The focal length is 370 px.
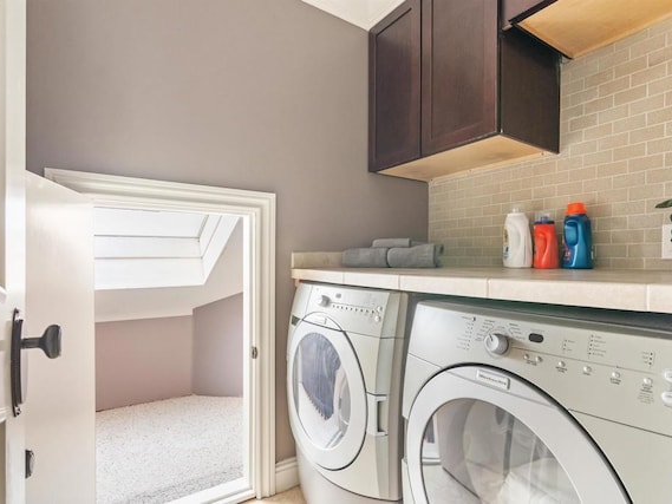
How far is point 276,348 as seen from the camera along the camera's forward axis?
1.87 m

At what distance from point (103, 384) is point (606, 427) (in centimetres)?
332

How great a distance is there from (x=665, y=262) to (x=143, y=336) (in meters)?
3.41

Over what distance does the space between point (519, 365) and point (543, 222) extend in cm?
111

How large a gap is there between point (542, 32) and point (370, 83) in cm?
92

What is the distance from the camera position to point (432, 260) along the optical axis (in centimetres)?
165

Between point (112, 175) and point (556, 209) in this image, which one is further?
point (556, 209)

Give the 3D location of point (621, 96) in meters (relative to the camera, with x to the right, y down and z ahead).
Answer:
(1.18, -0.64, 1.52)

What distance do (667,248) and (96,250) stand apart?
310cm

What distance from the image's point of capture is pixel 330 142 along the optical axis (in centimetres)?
203

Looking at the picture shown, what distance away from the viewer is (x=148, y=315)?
3099mm

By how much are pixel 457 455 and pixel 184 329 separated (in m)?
2.85

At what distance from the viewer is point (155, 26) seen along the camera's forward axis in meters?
1.57

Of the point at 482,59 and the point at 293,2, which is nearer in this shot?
the point at 482,59

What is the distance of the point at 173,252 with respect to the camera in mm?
2811

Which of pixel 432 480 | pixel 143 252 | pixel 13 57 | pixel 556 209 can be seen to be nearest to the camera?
pixel 13 57

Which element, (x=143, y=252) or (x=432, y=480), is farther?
(x=143, y=252)

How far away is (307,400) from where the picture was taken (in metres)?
1.65

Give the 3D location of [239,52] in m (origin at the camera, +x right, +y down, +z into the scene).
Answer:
(-0.46, -0.94, 1.76)

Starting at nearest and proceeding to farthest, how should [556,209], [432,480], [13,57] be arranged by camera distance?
1. [13,57]
2. [432,480]
3. [556,209]

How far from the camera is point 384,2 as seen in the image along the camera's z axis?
2036 millimetres

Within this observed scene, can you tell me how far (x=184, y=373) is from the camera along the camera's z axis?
3.29 meters

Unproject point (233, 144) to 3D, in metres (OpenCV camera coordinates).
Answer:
(-0.48, -0.50, 1.75)
